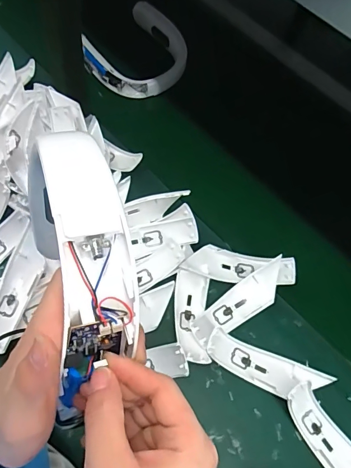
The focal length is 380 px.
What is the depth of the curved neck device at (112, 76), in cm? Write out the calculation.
Edge pixels: (97, 79), (179, 31)
True size: about 19.9 cm
Apparent size = sqrt((179 - 97)^2 + (79 - 31)^2) = 95 px
Distance = focal length * true size / apparent size = 380 * 19.9 / 95 = 79.6 cm
